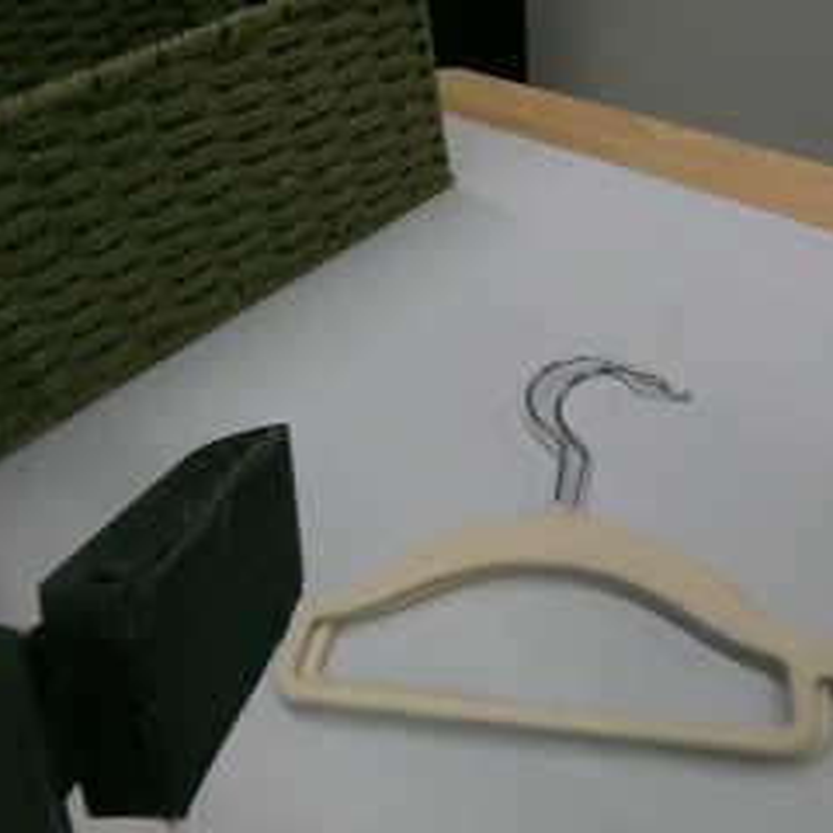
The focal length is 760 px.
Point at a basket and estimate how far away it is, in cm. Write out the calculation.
Location: (26, 244)
Opposite edges: (56, 78), (169, 350)
Apparent size = √((169 - 56)² + (350 - 78)²) = 295 px
Real size ≈ 11.6 cm
Distance from the camera = focal length · real size / apparent size = 760 · 11.6 / 295 = 29.9 cm
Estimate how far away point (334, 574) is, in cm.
25.2
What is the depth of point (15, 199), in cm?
27.1
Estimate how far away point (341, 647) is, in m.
0.23
